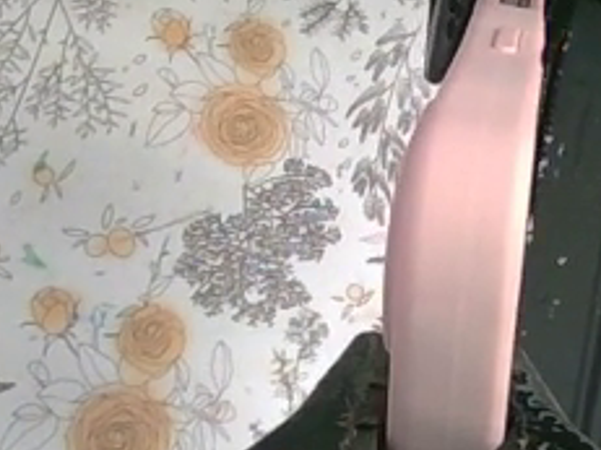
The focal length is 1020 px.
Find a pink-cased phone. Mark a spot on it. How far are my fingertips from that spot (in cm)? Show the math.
Where the fingertips would meet: pixel (432, 365), depth ≈ 14.9 cm
Pink-cased phone: pixel (469, 170), depth ≈ 10.1 cm
Forward = object depth − fingertip depth = 10.1 − 14.9 = -4.8 cm
Right of the fingertips ≈ 0.4 cm
Down from the fingertips ≈ -2.6 cm
Total distance = √(forward² + right² + down²) = √((-4.8)² + 0.4² + (-2.6)²) = 5.5 cm
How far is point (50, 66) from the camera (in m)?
0.436
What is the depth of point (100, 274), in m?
0.415
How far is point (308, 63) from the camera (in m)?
0.481
